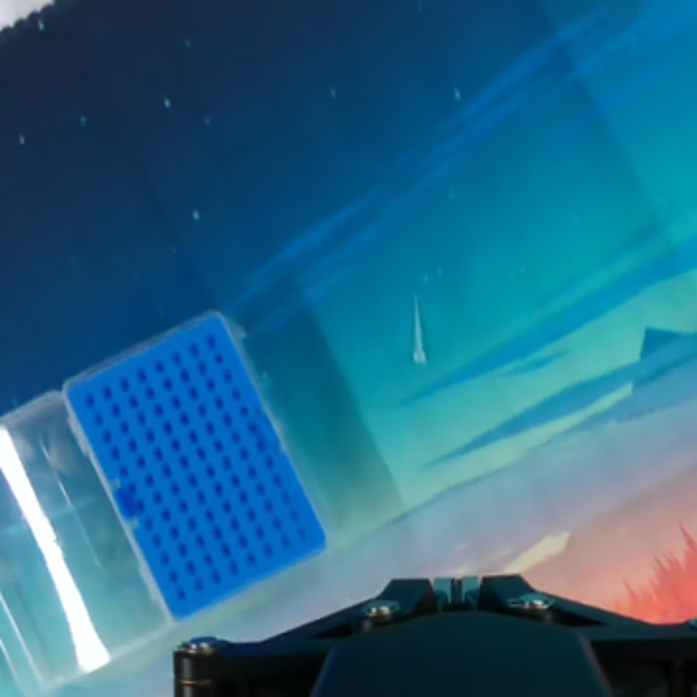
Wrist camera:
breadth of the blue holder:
3.3 in.
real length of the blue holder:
4.9 in.
